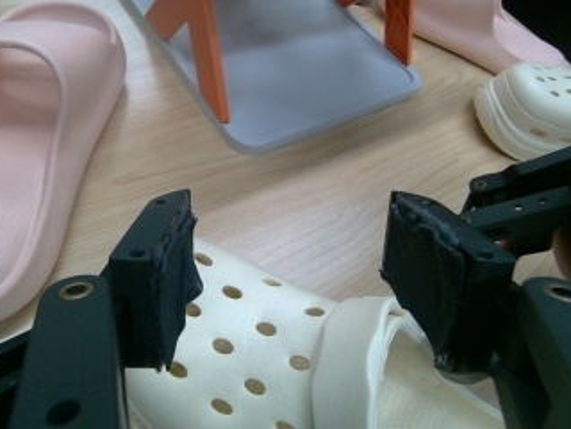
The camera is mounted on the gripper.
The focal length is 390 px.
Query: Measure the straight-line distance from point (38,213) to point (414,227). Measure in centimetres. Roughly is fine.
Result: Roughly 21 cm.
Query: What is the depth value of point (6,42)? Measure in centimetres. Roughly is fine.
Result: Roughly 20 cm.
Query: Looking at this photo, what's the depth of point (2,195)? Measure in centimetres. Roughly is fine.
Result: Roughly 21 cm.
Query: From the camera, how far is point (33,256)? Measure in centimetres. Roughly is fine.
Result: Roughly 20 cm.
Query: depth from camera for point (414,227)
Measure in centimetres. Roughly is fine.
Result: Roughly 9 cm.
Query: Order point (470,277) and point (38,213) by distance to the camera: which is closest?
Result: Point (470,277).
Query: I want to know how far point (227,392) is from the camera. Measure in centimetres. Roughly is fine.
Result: Roughly 16 cm.
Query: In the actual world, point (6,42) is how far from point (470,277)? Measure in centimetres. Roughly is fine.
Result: Roughly 25 cm.
